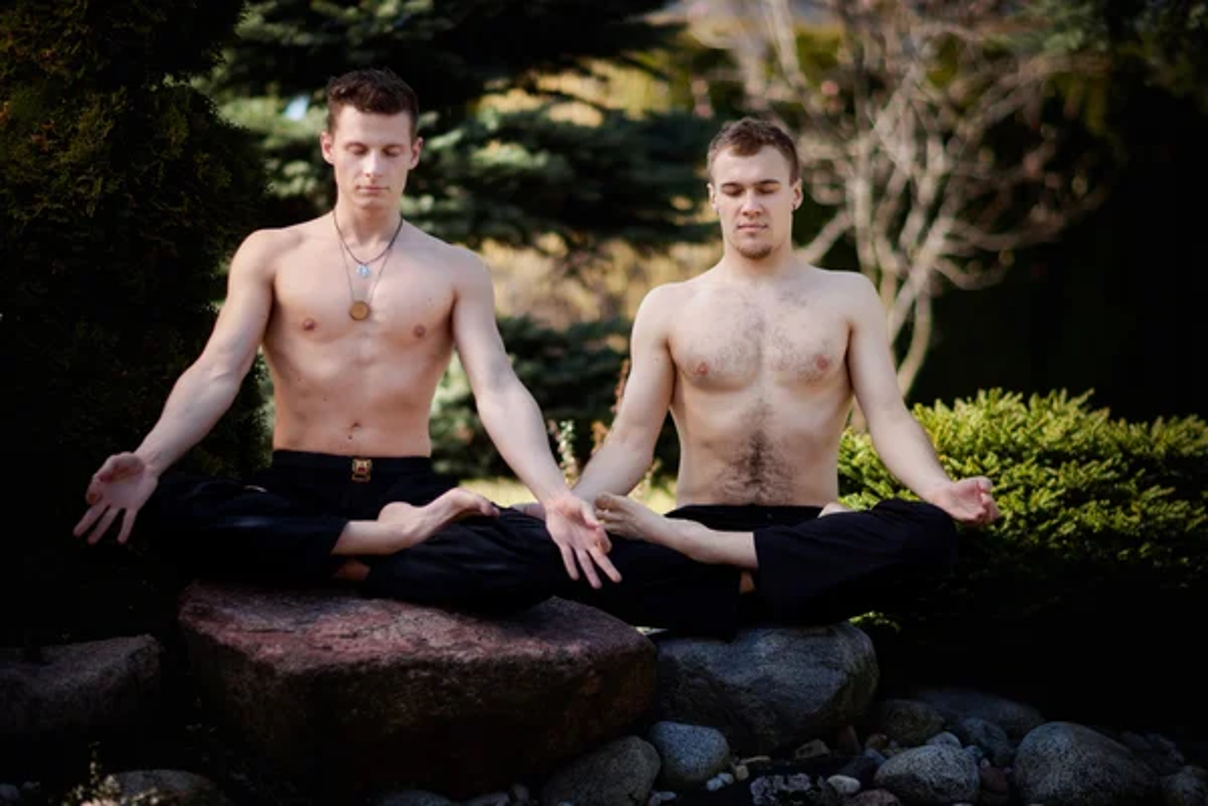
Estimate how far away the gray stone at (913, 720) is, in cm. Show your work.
Opposite edges: (872, 722), (945, 722)
True size ~ 22.5 cm
Size in pixels = 945 - 872 = 73 px
Focal length ~ 1320 px
Distance from the camera = focal length * true size / size in pixels = 1320 * 22.5 / 73 = 406.8 cm
